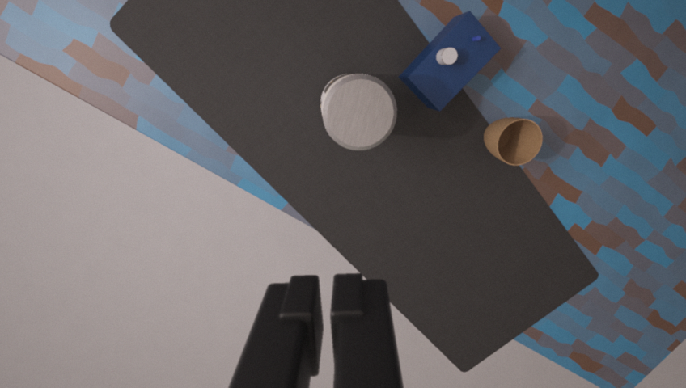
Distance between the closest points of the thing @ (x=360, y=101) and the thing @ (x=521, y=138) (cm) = 13.1cm
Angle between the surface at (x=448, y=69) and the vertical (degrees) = 90°
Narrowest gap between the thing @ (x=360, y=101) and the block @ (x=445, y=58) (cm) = 3.2cm
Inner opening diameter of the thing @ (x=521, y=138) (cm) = 5.0cm
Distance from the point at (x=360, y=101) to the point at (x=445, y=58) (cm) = 11.5cm
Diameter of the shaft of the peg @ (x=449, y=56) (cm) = 1.6cm
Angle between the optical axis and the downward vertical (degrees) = 19°
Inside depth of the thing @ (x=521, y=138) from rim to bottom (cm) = 5.2cm
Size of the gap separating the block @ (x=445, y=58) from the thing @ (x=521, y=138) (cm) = 6.3cm
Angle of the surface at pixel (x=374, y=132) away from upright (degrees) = 90°
